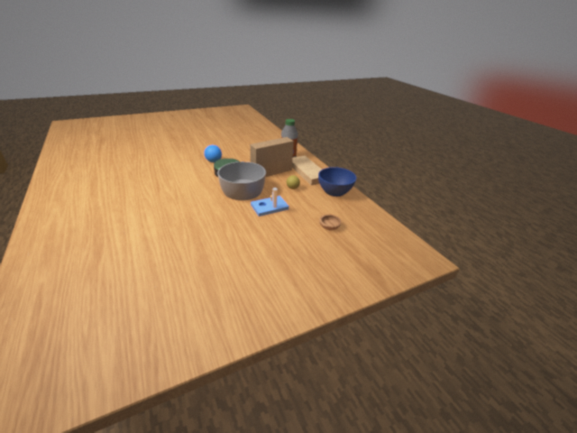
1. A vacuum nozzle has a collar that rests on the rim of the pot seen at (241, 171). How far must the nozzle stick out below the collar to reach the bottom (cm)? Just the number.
5
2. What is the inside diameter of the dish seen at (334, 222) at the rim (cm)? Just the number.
4
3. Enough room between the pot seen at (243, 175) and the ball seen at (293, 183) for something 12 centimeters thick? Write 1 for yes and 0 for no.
0
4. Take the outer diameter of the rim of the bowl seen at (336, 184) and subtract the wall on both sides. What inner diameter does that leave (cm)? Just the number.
10
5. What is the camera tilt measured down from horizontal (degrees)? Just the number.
35
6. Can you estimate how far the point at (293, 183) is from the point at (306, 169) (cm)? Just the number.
11
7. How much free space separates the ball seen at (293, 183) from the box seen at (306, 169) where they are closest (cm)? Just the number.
4
